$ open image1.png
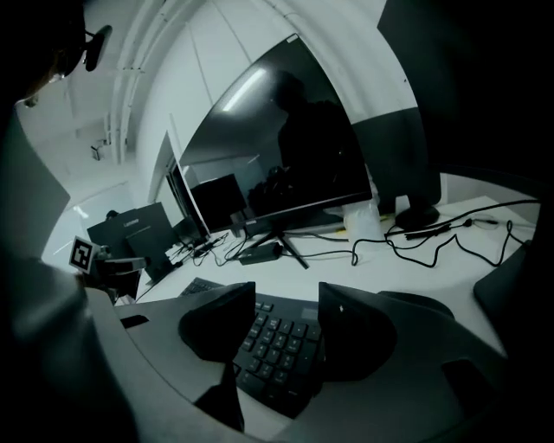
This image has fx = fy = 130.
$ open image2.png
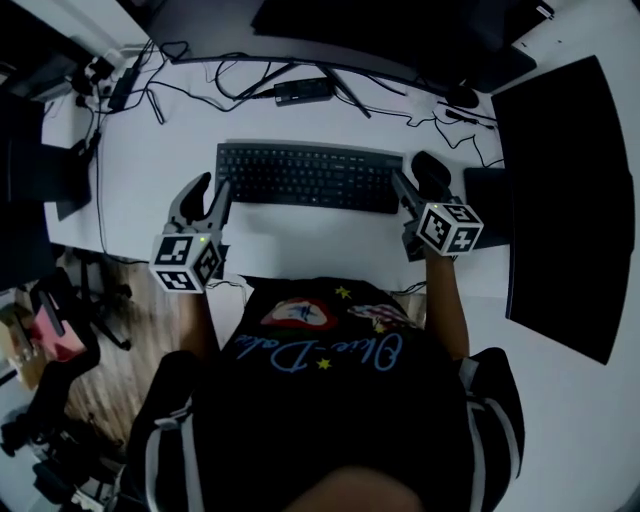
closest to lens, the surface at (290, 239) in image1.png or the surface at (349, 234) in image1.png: The surface at (349, 234) in image1.png
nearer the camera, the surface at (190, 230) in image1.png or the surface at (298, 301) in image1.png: The surface at (298, 301) in image1.png
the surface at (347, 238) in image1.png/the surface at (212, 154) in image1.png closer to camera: The surface at (347, 238) in image1.png
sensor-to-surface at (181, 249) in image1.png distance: 38.2 inches
